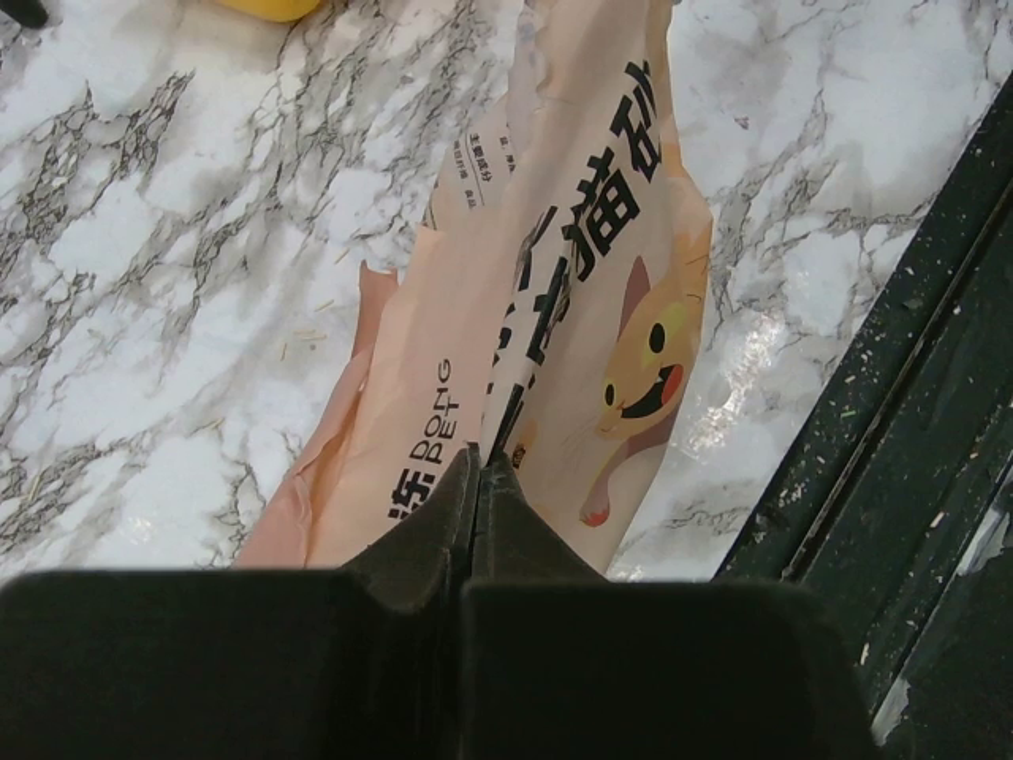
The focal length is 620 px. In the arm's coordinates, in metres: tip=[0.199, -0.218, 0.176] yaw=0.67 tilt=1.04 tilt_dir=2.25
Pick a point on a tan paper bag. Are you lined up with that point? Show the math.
Tan paper bag: at (535, 336)
Spot straight below the gripper: (503, 479)
Error right in the picture ≈ 0.012 m
Error up in the picture ≈ 0.028 m
Picture right, in the arm's axes = (cos(yaw), sin(yaw)) = (cos(0.67), sin(0.67)) = (0.784, 0.621)
Picture up, in the arm's axes = (-sin(yaw), cos(yaw)) = (-0.621, 0.784)
Move = error right * picture right + error up * picture up = 0.012 * (0.784, 0.621) + 0.028 * (-0.621, 0.784) = (-0.008, 0.029) m
Target = tip + move = (0.199, -0.218) + (-0.008, 0.029) = (0.191, -0.189) m
Distance to move = sqrt((-0.008)^2 + 0.029^2) = 0.030 m
Lined up (within 0.02 m)? 0.030 >= 0.02, so no
